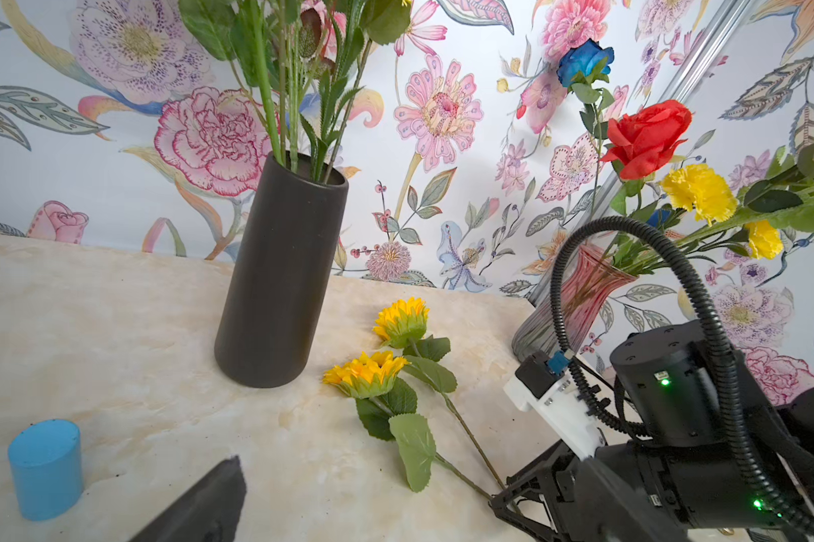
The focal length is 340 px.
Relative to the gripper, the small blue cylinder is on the left.
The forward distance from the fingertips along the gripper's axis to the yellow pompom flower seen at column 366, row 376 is 21.4 cm.
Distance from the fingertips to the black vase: 22.9 cm.
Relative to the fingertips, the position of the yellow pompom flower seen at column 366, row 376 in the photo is higher.
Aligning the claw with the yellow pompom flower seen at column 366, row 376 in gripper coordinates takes 4.6 cm left and 14.8 cm down.
